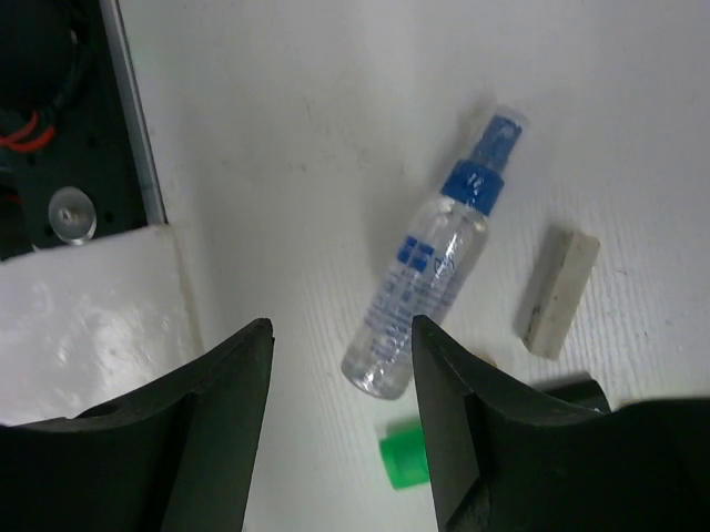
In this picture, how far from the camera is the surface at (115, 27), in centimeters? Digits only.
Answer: 22.3
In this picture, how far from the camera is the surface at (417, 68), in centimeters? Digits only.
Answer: 19.5
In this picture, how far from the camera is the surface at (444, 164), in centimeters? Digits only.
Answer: 19.8
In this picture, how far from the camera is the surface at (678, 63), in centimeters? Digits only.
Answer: 17.4
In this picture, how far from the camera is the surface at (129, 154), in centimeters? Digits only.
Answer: 22.8
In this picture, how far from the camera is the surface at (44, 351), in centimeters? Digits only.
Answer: 26.2
